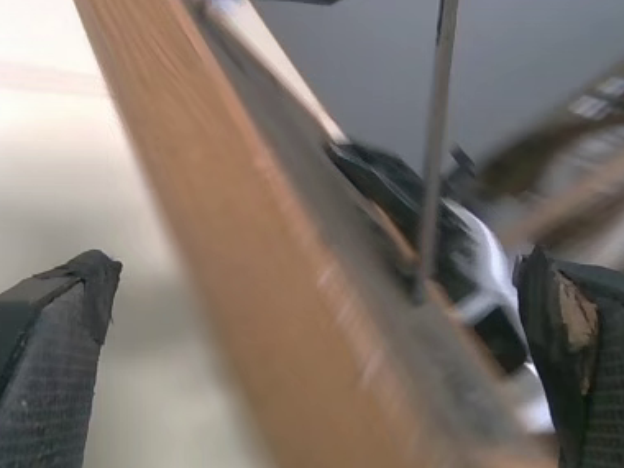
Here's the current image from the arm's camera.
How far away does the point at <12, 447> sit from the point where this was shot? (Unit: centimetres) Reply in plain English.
Roughly 6.4 centimeters from the viewpoint.

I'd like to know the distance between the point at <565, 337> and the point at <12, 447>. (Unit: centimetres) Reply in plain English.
~7.1 centimeters

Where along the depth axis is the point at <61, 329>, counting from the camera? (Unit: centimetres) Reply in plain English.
It's roughly 8.0 centimeters from the lens.

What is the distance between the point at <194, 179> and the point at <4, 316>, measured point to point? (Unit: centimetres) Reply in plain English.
The distance is about 4.1 centimeters.

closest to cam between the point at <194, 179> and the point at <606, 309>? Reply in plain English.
The point at <606, 309>, by the look of it.

